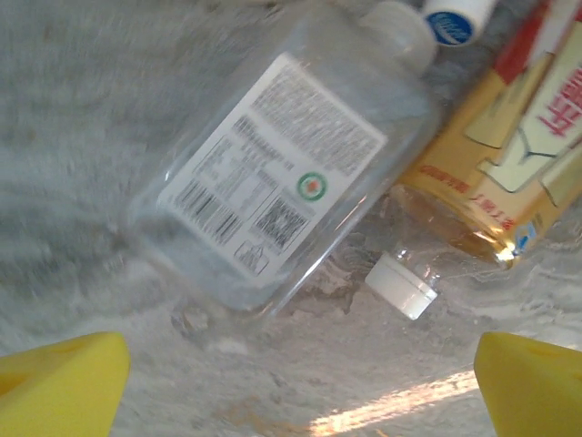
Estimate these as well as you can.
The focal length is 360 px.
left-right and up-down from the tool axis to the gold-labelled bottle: 8.2 centimeters to the right and 2.8 centimeters up
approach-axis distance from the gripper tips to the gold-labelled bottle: 6.5 centimeters
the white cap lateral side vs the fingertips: right
